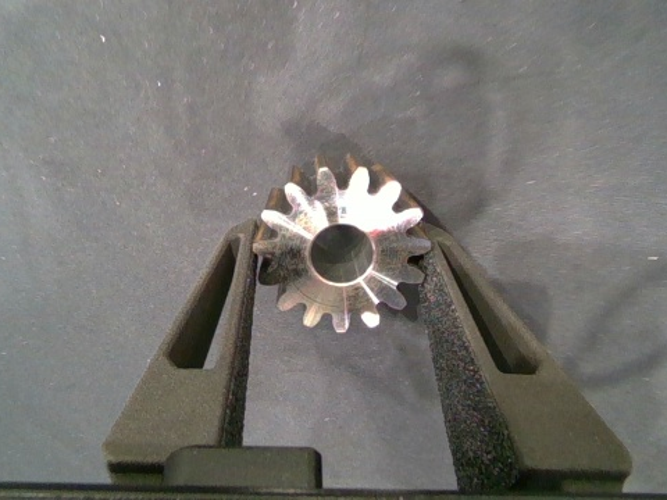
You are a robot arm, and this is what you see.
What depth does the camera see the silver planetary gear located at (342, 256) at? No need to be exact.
5 inches
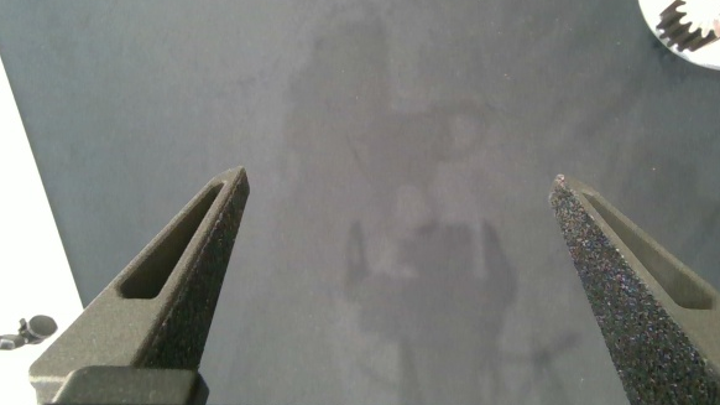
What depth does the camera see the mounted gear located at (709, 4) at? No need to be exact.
11 inches
